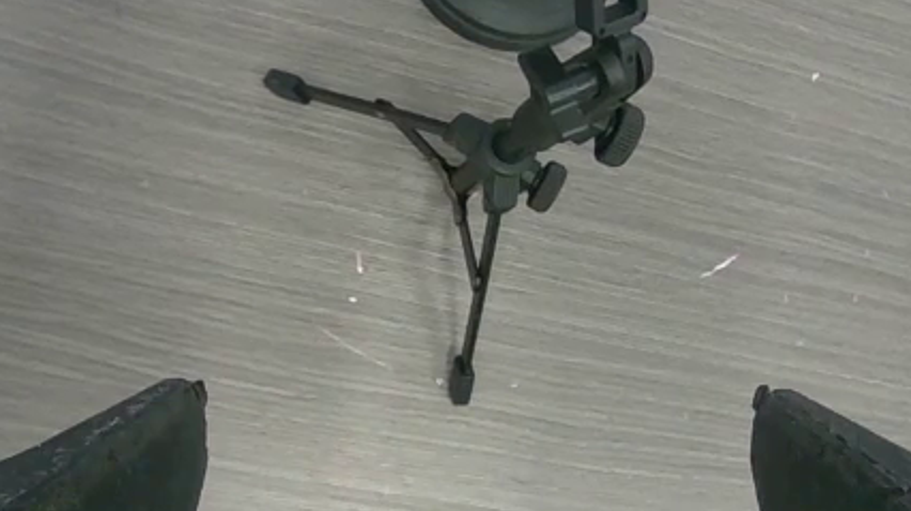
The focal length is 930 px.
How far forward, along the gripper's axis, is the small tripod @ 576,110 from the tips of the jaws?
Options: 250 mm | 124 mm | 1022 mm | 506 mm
124 mm

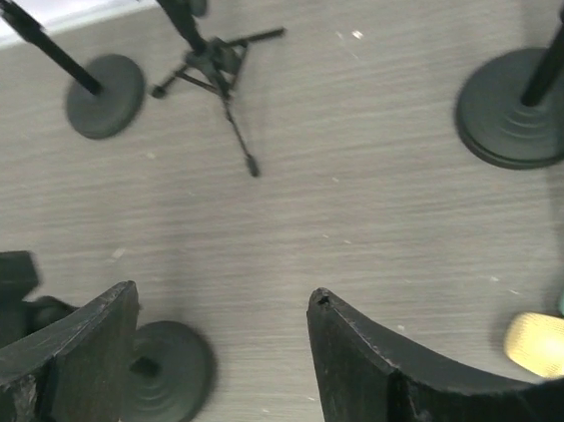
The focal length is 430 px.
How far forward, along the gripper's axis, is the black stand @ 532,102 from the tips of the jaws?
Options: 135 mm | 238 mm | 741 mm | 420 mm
238 mm

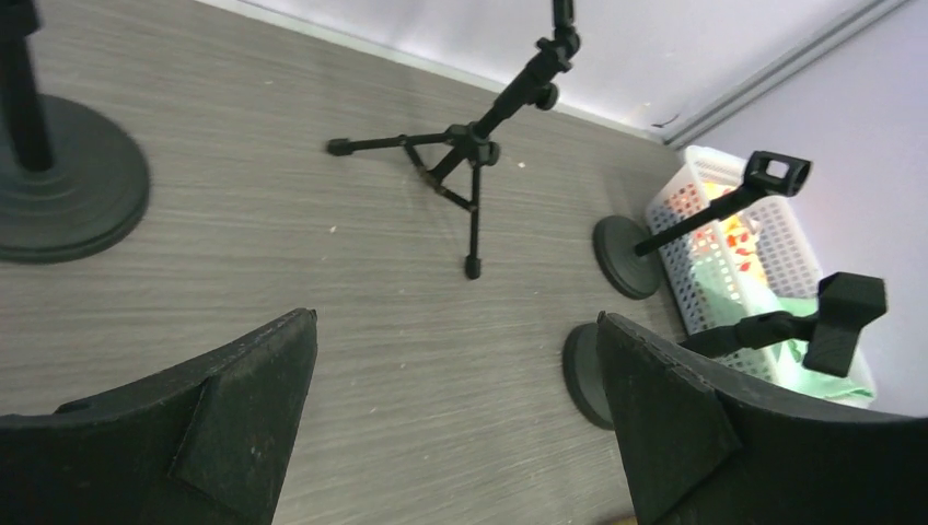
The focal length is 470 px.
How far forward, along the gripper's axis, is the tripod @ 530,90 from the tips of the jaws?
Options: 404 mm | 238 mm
238 mm

